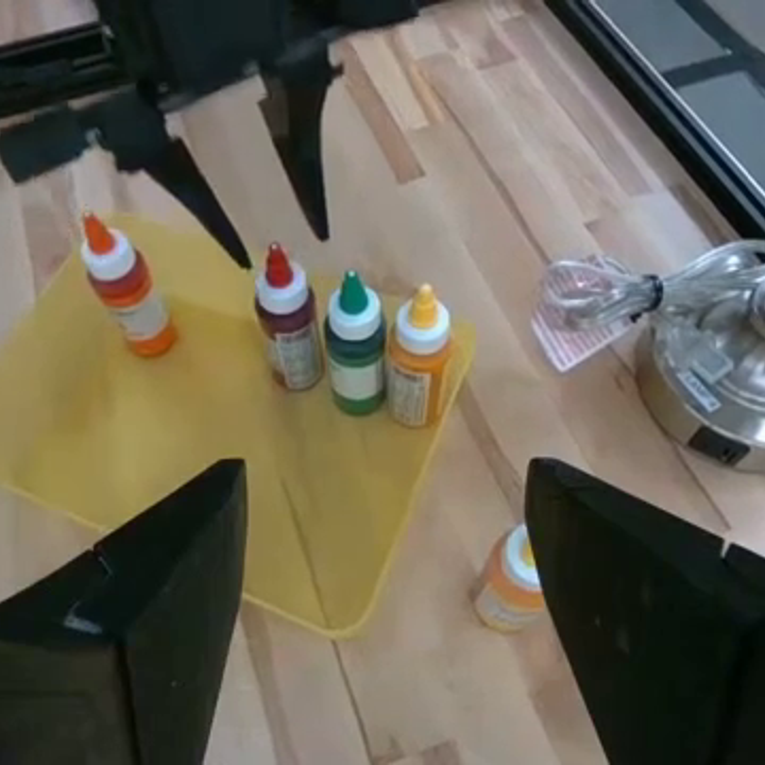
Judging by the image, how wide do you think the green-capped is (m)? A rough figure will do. 0.03 m
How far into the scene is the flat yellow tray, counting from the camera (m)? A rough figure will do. 0.44 m
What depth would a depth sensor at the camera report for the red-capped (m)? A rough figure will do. 0.38 m
